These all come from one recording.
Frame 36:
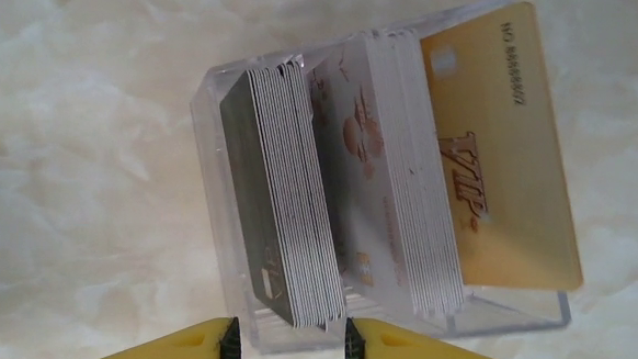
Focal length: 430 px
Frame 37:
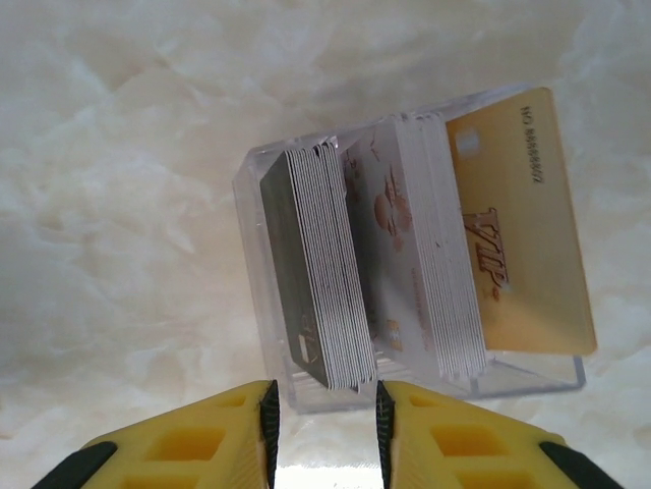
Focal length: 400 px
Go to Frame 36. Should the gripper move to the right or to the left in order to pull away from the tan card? left
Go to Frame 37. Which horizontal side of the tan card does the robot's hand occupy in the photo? left
